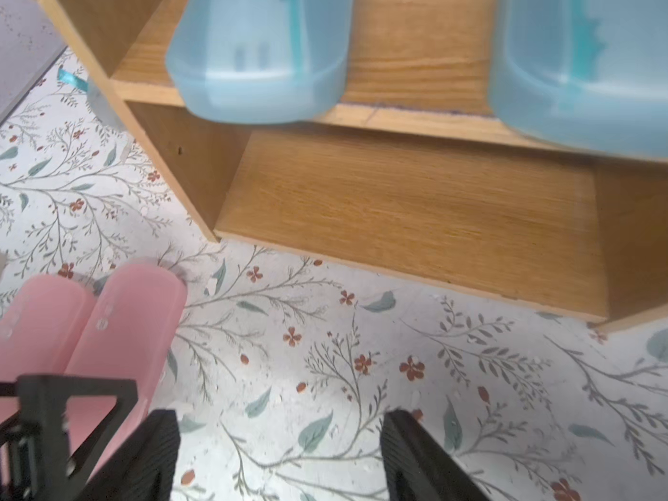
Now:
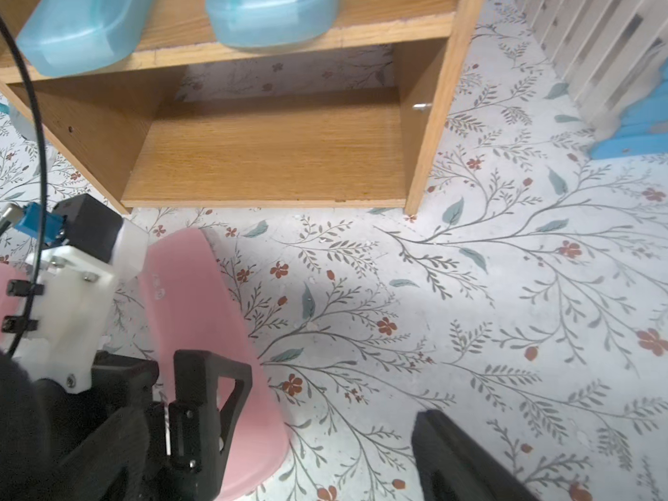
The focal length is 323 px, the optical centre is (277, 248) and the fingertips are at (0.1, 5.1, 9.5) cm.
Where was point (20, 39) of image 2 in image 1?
[172, 60]
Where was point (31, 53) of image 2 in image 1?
[187, 86]
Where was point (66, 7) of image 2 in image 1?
[244, 16]
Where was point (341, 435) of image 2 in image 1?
out of view
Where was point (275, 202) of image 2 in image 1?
[414, 277]
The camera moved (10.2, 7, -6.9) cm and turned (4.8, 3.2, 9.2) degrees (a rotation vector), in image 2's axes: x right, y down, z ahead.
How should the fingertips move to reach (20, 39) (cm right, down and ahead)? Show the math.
Same point in image 1: (172, 60)
Lens distortion: small
With the camera's turn undone = (172, 60) rotated by (-4.8, -3.2, -9.2) degrees = (130, 111)
Disparity in x = 130 - 20 = 110 px
Pixels from centre = 130 - 277 = -147 px
Depth = (focal length * move right - pixels from centre * move ahead) / disparity = (323 * 10.2 - (-147) * (-6.9)) / 110 = (3294.6 - 1014.3) / 110 = 2280.3 / 110 = 20.7 cm
Right of the camera ~ -16.6 cm
Down from the camera ~ -12.6 cm
Offset = (right, down, depth) - fingertips = (-16.6, -12.6, 20.7) - (0.1, 5.1, 9.5) = (-16.7, -17.7, 11.2) cm
Is that point where the fingertips would close? no
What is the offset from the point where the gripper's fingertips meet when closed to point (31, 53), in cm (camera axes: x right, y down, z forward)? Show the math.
Same point in image 1: (187, 86)
Lens distortion: small
With the camera's turn undone = (187, 86) rotated by (-4.8, -3.2, -9.2) degrees = (148, 133)
Disparity in x = 148 - 31 = 117 px
Pixels from centre = 148 - 277 = -129 px
Depth = (focal length * move right - pixels from centre * move ahead) / disparity = (323 * 10.2 - (-129) * (-6.9)) / 117 = (3294.6 - 890.1) / 117 = 2404.5 / 117 = 20.6 cm
Right of the camera ~ -15.8 cm
Down from the camera ~ -11.7 cm
Offset = (right, down, depth) - fingertips = (-15.8, -11.7, 20.6) - (0.1, 5.1, 9.5) = (-15.9, -16.8, 11.1) cm
Is that point where the fingertips would close? no
